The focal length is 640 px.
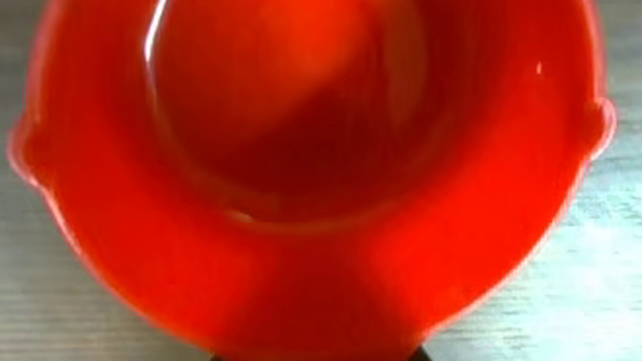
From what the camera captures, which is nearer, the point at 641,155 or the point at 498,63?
the point at 498,63

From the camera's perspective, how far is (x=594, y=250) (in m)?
0.11

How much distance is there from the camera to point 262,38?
0.08m

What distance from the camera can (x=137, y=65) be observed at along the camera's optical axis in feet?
0.27

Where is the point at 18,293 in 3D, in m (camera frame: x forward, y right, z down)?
(0.102, -0.048, 0.018)

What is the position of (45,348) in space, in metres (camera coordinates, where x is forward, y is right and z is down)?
(0.107, -0.045, 0.028)

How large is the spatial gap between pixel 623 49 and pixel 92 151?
79 millimetres

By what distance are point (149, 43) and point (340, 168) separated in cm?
3.2

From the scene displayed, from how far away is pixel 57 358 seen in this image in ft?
0.36

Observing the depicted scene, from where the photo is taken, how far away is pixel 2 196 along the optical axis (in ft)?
0.31

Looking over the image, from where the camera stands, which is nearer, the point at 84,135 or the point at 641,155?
the point at 84,135

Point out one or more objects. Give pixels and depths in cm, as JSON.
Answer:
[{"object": "empty orange scoop", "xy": [317, 59], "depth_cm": 8.6}]

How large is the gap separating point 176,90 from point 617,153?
71 mm

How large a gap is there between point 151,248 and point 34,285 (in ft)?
0.10

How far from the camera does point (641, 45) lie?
95mm

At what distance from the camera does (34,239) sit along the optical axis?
0.324 ft

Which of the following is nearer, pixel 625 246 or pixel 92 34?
pixel 92 34

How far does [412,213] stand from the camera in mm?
91
